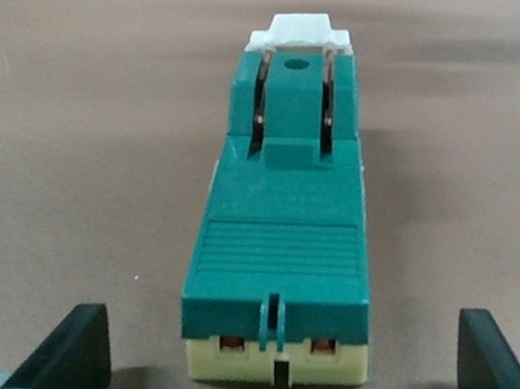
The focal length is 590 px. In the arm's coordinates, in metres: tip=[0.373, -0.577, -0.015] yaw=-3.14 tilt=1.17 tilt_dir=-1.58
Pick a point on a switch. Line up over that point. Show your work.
Switch: pixel (279, 218)
Where the gripper would land: (284, 341)
Error right in the image ≈ -0.001 m
Error up in the image ≈ 0.009 m
Image right, in the arm's axes = (cos(yaw), sin(yaw)) = (cos(-3.14), sin(-3.14)) = (-1.000, -0.002)
Image up, in the arm's axes = (-sin(yaw), cos(yaw)) = (0.002, -1.000)
Move = error right × image right + error up × image up = -0.001 × (-1.000, -0.002) + 0.009 × (0.002, -1.000) = (0.001, -0.009) m
Target = tip + move = (0.373, -0.577) + (0.001, -0.009) = (0.374, -0.586) m
Distance to move = √(0.001² + (-0.009)²) = 0.009 m
Lined up before moving (within 0.02 m)? 0.009 < 0.02, so yes
